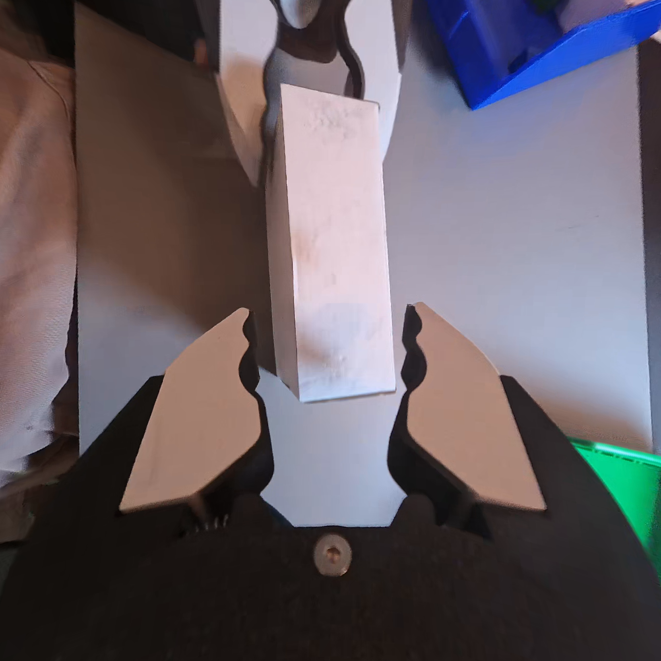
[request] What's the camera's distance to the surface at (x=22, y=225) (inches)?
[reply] Around 7.5 in.
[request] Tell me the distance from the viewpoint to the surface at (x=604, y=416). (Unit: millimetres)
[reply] About 349 mm from the camera.
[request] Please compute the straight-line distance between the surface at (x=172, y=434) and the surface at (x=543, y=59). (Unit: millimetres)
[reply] Just about 336 mm.
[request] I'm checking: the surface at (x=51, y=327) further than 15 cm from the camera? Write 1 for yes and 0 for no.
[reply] 1
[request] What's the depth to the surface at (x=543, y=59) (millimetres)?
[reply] Roughly 234 mm.
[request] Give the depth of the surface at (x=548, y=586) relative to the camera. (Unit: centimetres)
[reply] Around 4.9 cm.
